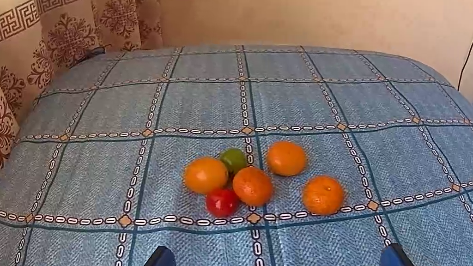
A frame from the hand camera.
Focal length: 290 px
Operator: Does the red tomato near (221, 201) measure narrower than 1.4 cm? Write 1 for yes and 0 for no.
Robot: 0
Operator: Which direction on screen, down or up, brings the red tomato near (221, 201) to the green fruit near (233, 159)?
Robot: up
